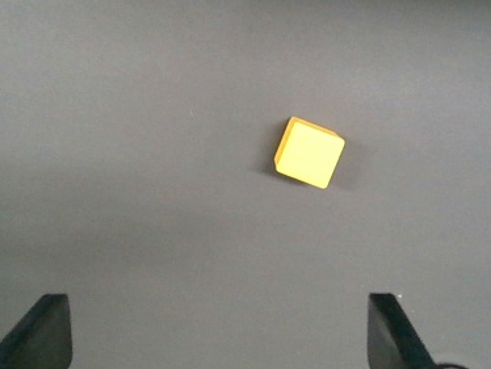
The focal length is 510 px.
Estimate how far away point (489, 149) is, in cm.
51.8
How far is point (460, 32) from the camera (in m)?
0.503
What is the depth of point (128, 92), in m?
0.512
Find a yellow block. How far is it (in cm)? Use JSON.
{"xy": [310, 149], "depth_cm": 46.6}
